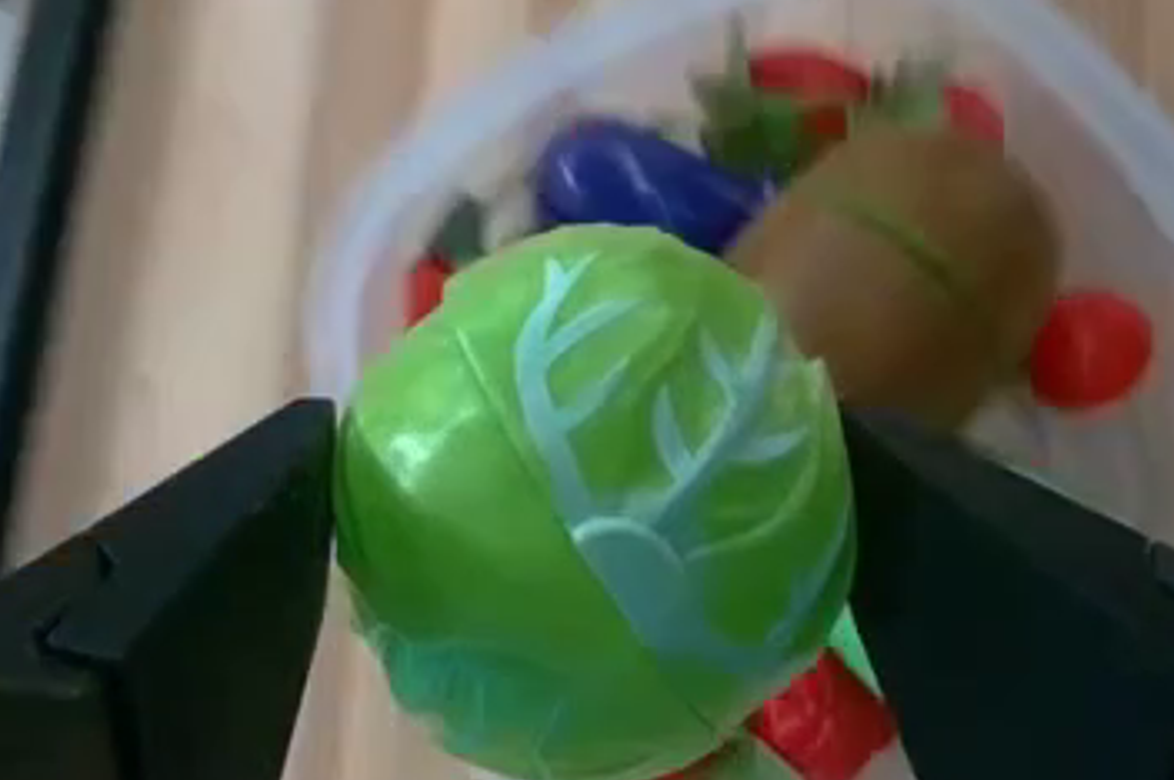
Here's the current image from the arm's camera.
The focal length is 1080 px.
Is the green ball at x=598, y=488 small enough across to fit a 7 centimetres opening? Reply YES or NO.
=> YES
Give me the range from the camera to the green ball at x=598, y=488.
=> around 88 millimetres
